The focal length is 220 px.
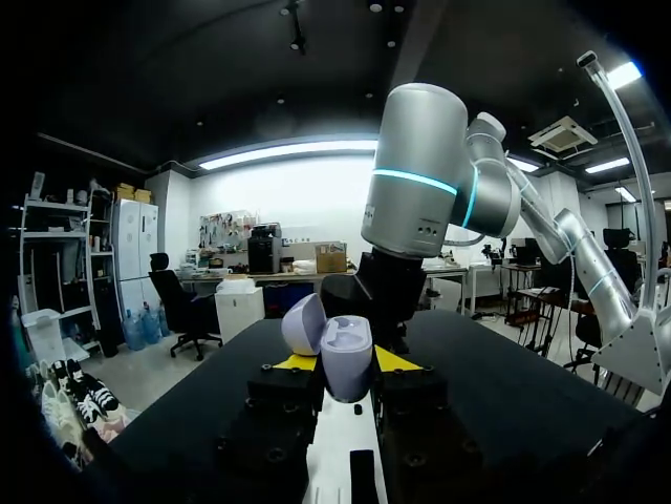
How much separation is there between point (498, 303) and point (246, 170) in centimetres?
479.6

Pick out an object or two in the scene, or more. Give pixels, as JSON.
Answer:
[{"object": "earbud case", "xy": [346, 362]}]

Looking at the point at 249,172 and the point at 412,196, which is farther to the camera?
the point at 249,172

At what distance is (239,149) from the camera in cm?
280.9

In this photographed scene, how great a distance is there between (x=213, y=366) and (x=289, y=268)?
2541 millimetres

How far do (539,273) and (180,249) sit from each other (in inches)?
224.05

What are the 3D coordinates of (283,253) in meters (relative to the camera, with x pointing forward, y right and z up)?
(3.052, -0.956, 0.156)

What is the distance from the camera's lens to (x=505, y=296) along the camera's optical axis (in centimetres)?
306.0

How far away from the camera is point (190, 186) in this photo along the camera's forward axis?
3.107m

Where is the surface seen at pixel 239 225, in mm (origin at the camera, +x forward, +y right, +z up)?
(3107, -1732, 611)

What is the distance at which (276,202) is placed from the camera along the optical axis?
3145 millimetres

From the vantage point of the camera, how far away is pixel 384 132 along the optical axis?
0.203 metres

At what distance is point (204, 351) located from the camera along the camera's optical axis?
6.189ft

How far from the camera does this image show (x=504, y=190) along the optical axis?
0.224 m

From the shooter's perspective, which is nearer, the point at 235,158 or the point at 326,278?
the point at 326,278

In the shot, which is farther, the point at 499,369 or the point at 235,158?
the point at 235,158

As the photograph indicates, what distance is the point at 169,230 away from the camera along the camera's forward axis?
2.608m

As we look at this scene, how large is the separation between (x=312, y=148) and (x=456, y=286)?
8.526 ft
